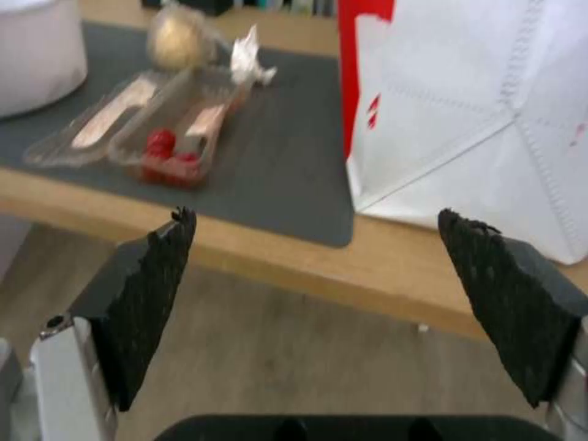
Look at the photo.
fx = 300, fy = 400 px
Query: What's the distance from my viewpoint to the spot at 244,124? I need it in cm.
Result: Approx. 39.5 centimetres
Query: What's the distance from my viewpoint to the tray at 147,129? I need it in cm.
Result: Approx. 33.2 centimetres
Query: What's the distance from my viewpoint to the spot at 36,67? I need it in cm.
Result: Approx. 36.1 centimetres
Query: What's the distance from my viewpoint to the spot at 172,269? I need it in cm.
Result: Approx. 10.4 centimetres
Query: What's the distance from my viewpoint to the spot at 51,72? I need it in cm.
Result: Approx. 37.8 centimetres
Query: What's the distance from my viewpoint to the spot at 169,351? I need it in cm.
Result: Approx. 102.5 centimetres
